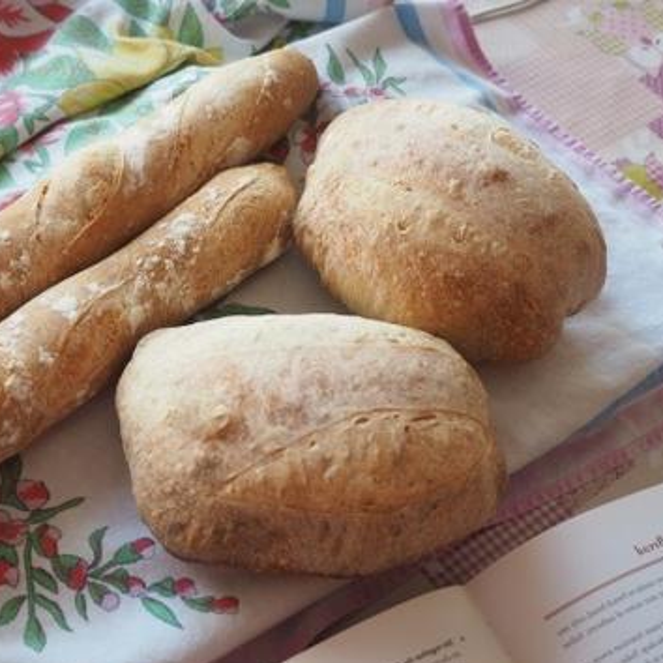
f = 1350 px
the round bread loaf at [308, 442] distance from viewpoint: 26.5 inches.
the crusty baguette at [38, 364] to the spot at pixel [566, 622] dist: 12.1 inches.
the crusty baguette at [38, 364] depth: 28.6 inches.
